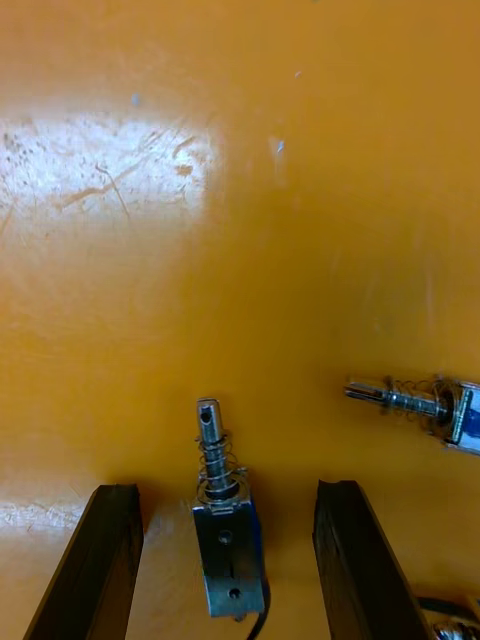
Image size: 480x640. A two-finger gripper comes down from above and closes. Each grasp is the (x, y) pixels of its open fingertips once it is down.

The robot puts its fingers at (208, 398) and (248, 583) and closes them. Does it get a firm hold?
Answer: No

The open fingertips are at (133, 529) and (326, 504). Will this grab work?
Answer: Yes

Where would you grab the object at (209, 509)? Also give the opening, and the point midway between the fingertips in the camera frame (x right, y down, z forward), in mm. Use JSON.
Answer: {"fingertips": [[153, 509], [301, 491]], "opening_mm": 38, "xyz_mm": [-1, 49, 100]}

